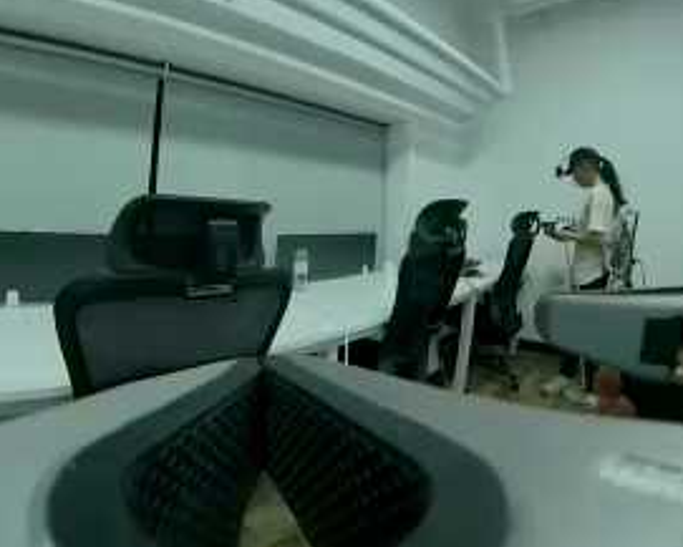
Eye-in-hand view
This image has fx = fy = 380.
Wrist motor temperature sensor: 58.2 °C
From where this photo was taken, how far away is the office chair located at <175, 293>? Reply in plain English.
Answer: Approximately 2.1 ft.
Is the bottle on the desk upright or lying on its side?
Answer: Upright.
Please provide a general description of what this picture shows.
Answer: The picture shows a pale-walled office with black mesh chairs along white desks bearing dark monitors, a person in a cap standing at the right holding a device, and part of the camera-bearing equipment in the foreground.
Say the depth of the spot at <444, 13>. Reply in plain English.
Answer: The depth is 8.6 ft.
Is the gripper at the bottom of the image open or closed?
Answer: It is unclear from this view.
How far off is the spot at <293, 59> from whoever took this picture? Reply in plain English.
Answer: Its depth is about 5.7 ft.
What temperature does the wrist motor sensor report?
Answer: The wrist motor sensor reports a temperature of 58.2 °C.
